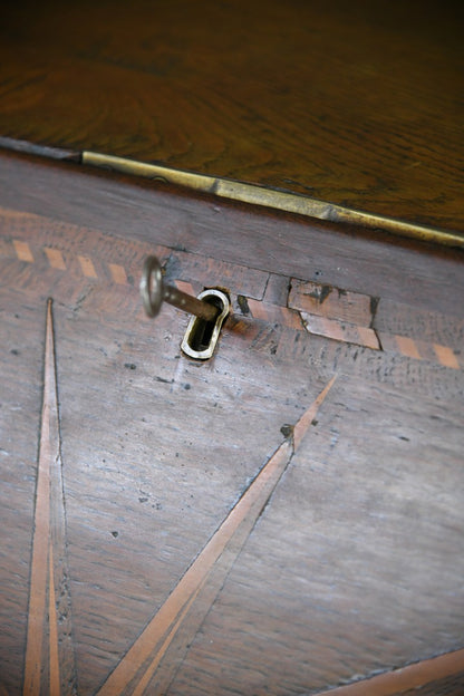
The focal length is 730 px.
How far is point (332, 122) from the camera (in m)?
0.325
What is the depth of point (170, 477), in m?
0.293
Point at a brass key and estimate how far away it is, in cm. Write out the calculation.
Position in the image: (170, 295)
Opposite edges: (141, 278), (214, 320)
Apparent size = √((214 − 141)² + (320 − 278)²) = 84 px
Physical size ≈ 2.8 cm
Depth = focal length × physical size ÷ apparent size = 730 × 2.8 ÷ 84 = 24.3 cm
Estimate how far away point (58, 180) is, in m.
0.311
